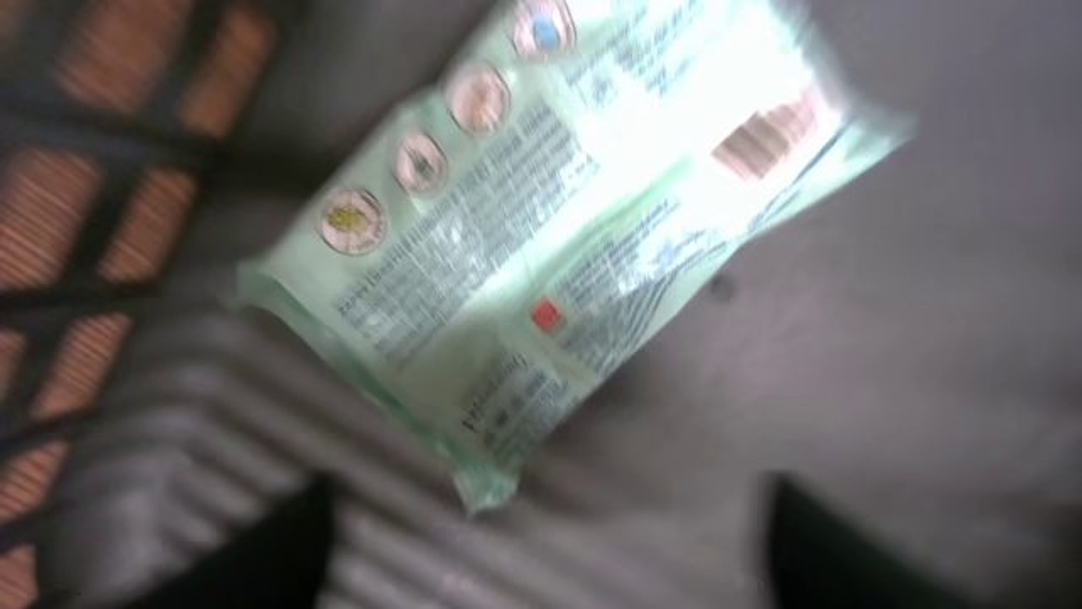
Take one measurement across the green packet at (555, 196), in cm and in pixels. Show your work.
True size ≈ 7.7 cm
Edges: (445, 79), (669, 319)
Size in the image = √((669 - 445)² + (319 - 79)²) = 328 px
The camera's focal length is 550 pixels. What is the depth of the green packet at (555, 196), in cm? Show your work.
Depth = focal length · true size / size in the image = 550 · 7.7 / 328 = 12.9 cm
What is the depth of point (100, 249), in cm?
10.7
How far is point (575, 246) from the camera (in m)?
0.128
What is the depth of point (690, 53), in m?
0.122
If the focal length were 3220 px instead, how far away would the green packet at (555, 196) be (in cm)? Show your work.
Depth = focal length · true size / size in the image = 3220 · 7.7 / 328 = 75.6 cm
